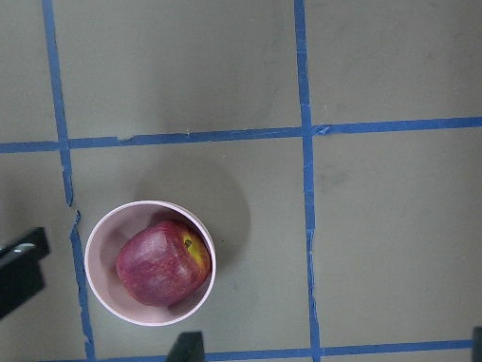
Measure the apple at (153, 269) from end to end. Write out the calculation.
Actual size ~ 7.9 cm
Endpoints: (124, 284), (204, 244)
Apparent size = sqrt((204 - 124)**2 + (284 - 244)**2) = 89 px
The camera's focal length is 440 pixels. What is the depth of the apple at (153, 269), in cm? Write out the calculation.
Distance from the camera = focal length * actual size / apparent size = 440 * 7.9 / 89 = 39.1 cm
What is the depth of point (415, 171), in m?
0.447
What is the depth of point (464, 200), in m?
0.452
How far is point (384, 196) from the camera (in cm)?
45.1
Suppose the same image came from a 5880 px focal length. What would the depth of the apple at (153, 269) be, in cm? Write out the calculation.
Distance from the camera = focal length * actual size / apparent size = 5880 * 7.9 / 89 = 521.9 cm
